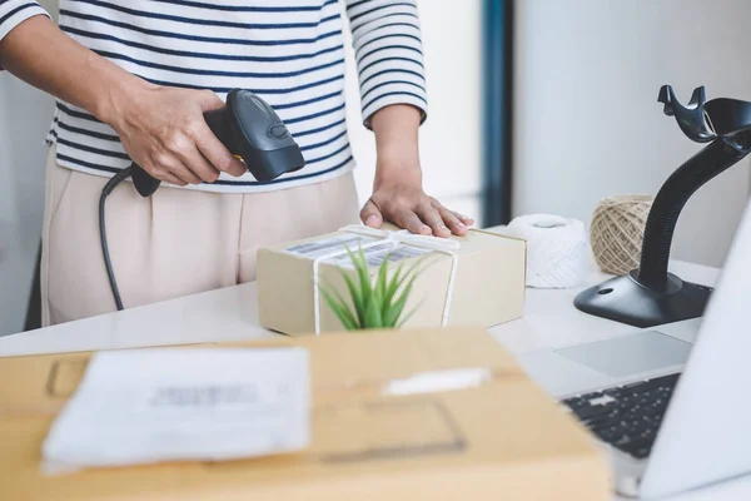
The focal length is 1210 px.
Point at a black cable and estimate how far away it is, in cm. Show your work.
Location: (103, 229)
Edges: (115, 174), (118, 309)
Apparent size = √((118 − 115)² + (309 − 174)²) = 135 px
Real size ≈ 15.9 cm
Distance = focal length × real size / apparent size = 1210 × 15.9 / 135 = 142.5 cm
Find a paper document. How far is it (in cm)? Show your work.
Location: (183, 406)
Edges: (53, 426), (308, 391)
Apparent size = √((308 − 53)² + (426 − 391)²) = 257 px
Real size ≈ 17.0 cm
Distance = focal length × real size / apparent size = 1210 × 17.0 / 257 = 80.0 cm
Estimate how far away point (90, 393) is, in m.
0.820
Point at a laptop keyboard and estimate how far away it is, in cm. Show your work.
Location: (626, 413)
Edges: (582, 421), (666, 405)
Apparent size = √((666 − 582)² + (421 − 405)²) = 86 px
Real size ≈ 7.1 cm
Distance = focal length × real size / apparent size = 1210 × 7.1 / 86 = 99.9 cm
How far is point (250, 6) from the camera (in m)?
1.462
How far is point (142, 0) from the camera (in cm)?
141.6
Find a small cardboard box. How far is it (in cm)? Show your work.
Location: (429, 292)
Edges: (257, 282), (525, 274)
Apparent size = √((525 − 257)² + (282 − 274)²) = 268 px
Real size ≈ 27.5 cm
Distance = focal length × real size / apparent size = 1210 × 27.5 / 268 = 124.2 cm
